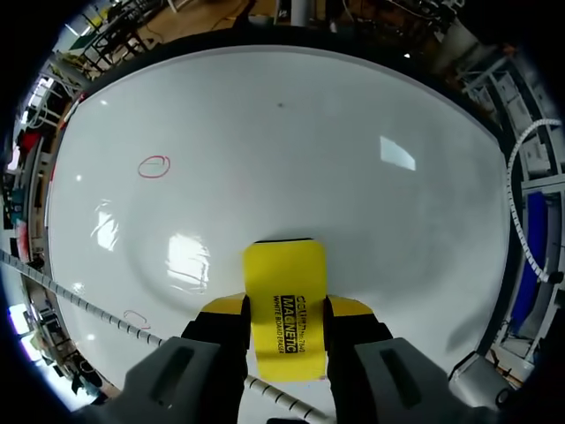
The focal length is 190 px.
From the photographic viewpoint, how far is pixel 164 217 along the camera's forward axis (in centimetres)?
13.2

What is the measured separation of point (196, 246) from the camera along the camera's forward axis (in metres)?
0.131

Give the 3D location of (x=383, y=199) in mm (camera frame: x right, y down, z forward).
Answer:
(76, -13, 133)

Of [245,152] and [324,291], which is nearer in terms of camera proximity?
[324,291]

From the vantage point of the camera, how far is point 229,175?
13.3 cm

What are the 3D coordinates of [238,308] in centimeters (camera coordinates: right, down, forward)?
(-2.3, 4.5, 8.0)

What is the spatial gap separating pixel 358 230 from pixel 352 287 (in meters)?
0.045

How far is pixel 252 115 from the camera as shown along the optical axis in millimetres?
135

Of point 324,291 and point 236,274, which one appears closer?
point 324,291

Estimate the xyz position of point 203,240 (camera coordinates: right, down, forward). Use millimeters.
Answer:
(-64, 19, 131)

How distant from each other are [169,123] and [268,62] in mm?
114

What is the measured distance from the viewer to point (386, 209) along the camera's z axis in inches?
5.22

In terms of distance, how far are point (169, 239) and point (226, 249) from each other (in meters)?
0.053

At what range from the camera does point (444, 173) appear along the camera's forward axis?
0.134 meters

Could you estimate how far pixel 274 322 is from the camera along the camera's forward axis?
0.302 feet

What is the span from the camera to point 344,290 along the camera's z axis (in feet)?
0.428

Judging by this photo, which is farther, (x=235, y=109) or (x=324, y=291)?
(x=235, y=109)

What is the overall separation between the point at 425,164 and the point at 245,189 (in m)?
0.163

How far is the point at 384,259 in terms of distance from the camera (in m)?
0.131

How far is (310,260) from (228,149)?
102mm

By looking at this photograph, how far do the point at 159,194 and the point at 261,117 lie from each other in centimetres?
10.8
